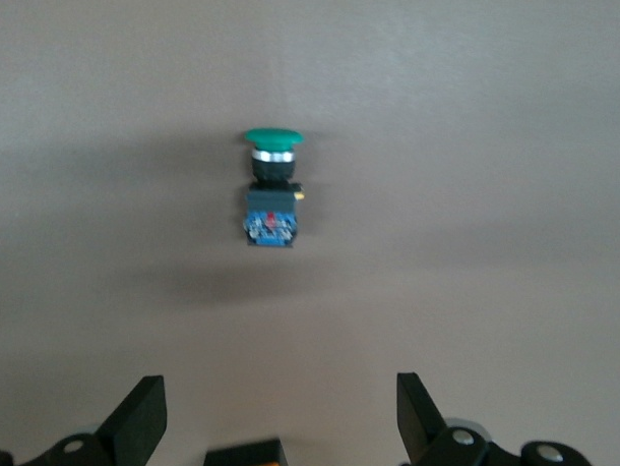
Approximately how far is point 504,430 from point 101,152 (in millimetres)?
424

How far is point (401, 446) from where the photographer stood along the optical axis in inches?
14.54

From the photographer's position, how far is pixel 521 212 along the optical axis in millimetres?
304

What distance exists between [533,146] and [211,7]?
244 millimetres

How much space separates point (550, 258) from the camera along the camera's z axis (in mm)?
317

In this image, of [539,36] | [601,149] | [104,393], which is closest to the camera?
[539,36]

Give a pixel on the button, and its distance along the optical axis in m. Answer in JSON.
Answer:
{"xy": [271, 190], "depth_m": 0.262}

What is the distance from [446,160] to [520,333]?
16.8 cm

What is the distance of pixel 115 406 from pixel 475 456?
1.116 ft

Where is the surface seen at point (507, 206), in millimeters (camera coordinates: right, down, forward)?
(152, -21, 302)

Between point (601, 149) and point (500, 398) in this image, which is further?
point (500, 398)

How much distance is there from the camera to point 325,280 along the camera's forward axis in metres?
0.315

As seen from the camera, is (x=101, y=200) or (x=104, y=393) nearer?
(x=101, y=200)

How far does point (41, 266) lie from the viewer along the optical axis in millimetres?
301

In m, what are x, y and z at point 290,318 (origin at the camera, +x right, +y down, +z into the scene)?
(-0.016, 0.071, 0.324)

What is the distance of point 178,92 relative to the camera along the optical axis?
26.9 centimetres

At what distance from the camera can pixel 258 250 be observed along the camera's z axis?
306mm

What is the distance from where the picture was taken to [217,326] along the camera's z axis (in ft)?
1.059
